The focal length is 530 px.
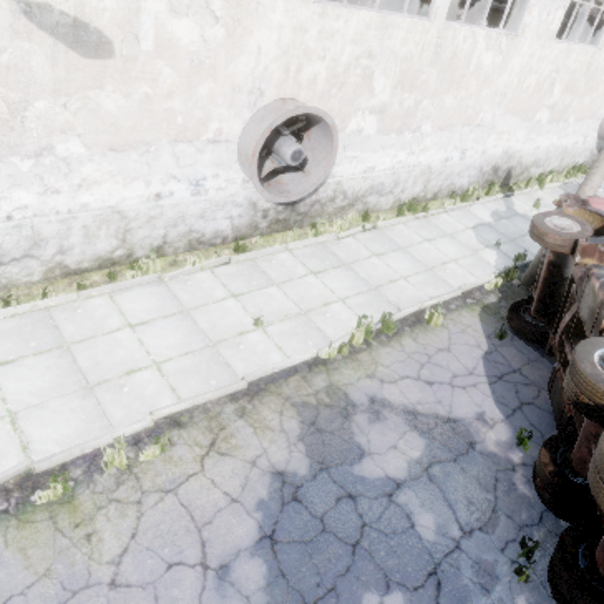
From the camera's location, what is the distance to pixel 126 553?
7.09 metres

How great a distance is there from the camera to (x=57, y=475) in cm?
735

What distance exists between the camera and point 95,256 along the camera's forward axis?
10675 millimetres

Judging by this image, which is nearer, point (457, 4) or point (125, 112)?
point (125, 112)

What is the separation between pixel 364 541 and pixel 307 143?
8.26 meters

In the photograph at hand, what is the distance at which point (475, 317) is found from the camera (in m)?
11.9

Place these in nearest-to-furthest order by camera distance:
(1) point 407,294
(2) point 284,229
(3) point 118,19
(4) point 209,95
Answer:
(3) point 118,19
(4) point 209,95
(1) point 407,294
(2) point 284,229

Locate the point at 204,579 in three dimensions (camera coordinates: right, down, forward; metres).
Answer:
(-1.05, 3.18, 6.98)

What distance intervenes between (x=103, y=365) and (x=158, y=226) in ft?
10.3

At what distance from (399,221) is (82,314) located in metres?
8.42

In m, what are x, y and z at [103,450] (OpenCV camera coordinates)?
(-2.60, 1.93, 8.06)

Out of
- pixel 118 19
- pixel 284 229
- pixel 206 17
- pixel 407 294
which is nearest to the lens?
pixel 118 19

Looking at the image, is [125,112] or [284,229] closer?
[125,112]

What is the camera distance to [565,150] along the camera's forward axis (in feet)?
66.3

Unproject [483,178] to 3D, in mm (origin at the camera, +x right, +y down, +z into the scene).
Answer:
(6394, -4349, 17560)

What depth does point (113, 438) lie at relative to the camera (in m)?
7.65

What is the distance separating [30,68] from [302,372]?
6313mm

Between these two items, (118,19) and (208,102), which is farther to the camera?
(208,102)

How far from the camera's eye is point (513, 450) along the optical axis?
9.14 m

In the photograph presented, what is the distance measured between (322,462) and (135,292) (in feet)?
15.6

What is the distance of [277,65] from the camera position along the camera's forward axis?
1015cm

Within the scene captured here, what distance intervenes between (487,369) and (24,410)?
7873mm

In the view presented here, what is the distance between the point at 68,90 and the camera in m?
8.45
